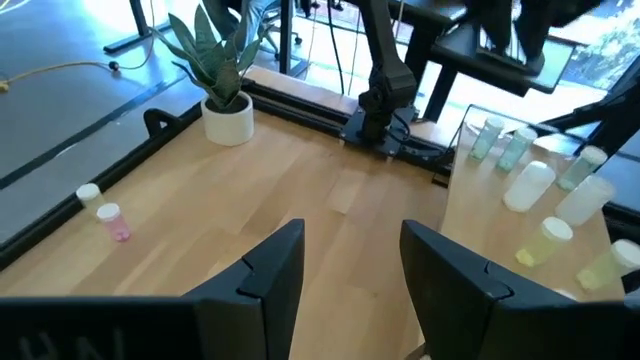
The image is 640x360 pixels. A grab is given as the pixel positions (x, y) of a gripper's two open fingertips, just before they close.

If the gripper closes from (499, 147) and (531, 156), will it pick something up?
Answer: Yes

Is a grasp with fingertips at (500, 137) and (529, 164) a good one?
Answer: Yes

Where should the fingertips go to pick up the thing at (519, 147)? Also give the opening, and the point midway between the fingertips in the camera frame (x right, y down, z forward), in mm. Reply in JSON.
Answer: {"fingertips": [[498, 144], [532, 157]], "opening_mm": 48, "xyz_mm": [278, -47, 464]}

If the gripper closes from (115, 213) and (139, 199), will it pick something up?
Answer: No

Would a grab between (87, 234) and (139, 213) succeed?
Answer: Yes

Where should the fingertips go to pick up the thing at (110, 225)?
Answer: [[101, 231], [128, 216]]

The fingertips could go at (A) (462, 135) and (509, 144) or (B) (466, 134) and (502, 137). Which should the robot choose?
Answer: B

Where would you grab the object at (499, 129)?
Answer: [[473, 133], [497, 147]]

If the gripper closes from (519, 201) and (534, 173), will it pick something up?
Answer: Yes

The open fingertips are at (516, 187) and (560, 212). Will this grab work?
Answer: No

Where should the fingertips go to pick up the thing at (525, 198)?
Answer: [[507, 176], [549, 200]]

